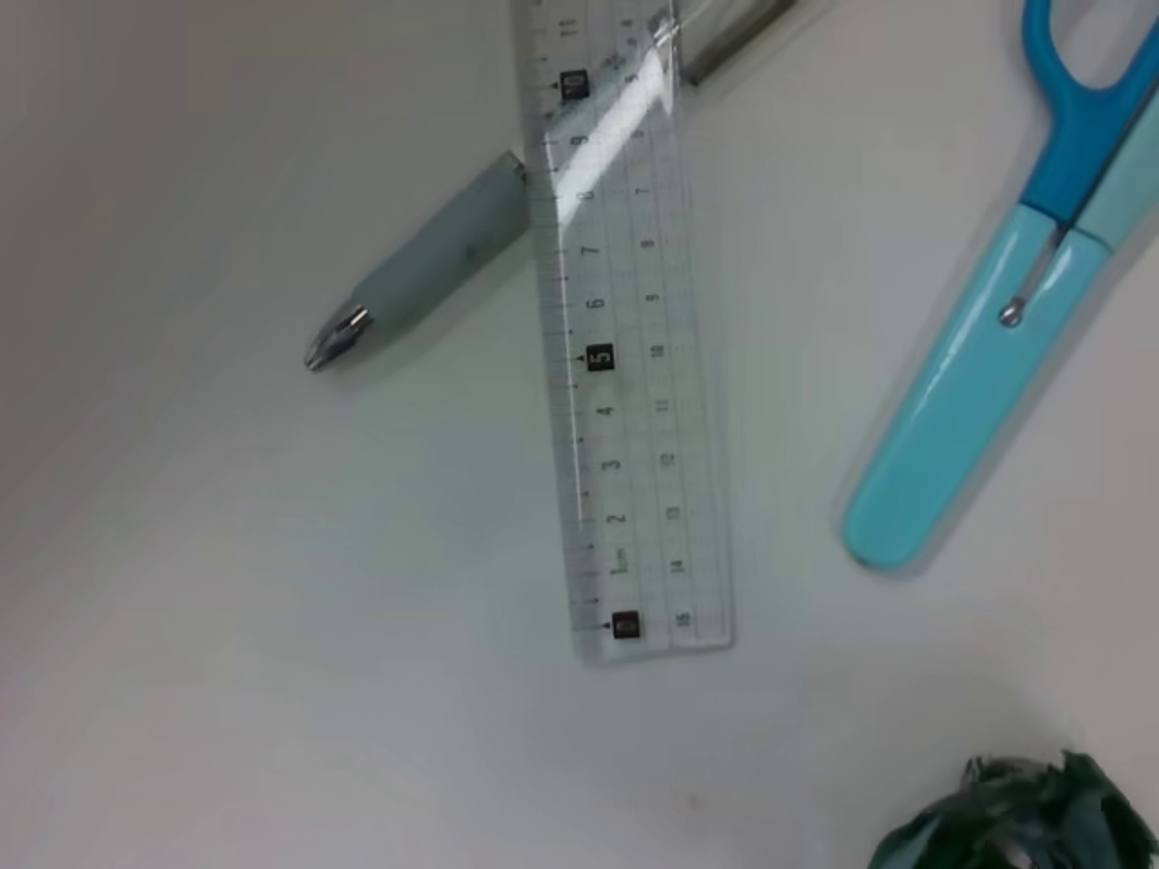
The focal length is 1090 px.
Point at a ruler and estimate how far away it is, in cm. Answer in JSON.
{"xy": [627, 344], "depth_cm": 20.4}
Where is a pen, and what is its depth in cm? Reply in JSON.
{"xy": [424, 263], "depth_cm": 20.4}
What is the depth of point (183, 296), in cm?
21.8
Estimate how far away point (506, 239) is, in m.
0.21
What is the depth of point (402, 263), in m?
0.20
